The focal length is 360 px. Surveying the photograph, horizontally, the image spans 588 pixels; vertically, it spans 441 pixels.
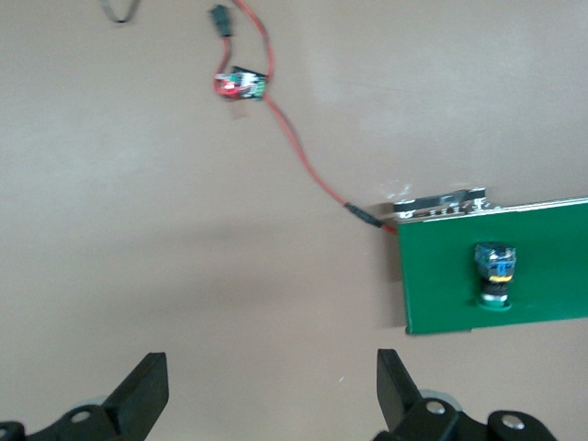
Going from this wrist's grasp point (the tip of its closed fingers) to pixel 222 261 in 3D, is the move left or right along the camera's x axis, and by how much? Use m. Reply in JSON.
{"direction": "left", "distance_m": 0.101}

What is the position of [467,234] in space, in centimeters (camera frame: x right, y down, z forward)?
(20.9, 1.3, 43.6)

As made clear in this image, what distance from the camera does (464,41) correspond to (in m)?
0.459

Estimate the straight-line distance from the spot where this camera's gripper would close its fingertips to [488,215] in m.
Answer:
0.366

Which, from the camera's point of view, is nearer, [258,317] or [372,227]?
[372,227]

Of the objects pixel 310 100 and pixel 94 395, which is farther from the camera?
pixel 94 395

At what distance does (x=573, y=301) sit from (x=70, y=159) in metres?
0.712

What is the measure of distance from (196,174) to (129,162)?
0.102m

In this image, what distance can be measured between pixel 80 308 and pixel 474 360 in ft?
2.045

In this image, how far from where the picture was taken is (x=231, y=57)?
48.2 cm

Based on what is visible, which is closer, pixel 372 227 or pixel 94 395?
pixel 372 227

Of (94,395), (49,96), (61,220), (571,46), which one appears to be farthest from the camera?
(94,395)

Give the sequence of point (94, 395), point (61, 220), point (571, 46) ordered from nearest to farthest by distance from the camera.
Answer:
point (571, 46)
point (61, 220)
point (94, 395)

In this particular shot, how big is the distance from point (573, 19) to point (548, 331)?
0.422m

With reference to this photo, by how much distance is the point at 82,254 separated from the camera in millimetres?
550

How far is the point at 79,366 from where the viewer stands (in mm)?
586

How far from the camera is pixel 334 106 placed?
48.4 cm

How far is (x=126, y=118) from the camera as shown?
507 millimetres

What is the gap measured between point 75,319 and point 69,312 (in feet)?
0.047

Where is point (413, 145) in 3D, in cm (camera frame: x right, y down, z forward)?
(16.0, -10.8, 48.7)

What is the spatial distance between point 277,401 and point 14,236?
49.0 cm

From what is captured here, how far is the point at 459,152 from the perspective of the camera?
48.4 centimetres

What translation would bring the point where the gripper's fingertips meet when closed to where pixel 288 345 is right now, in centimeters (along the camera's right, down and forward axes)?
(-0.3, 12.7, 39.0)

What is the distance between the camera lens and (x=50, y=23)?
0.490 m

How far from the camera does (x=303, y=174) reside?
19.85 inches

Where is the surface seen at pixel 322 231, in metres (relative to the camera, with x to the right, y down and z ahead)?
(0.036, 0.011, 0.518)

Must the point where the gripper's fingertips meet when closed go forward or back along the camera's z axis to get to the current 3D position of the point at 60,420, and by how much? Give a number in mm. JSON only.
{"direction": "back", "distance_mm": 63}
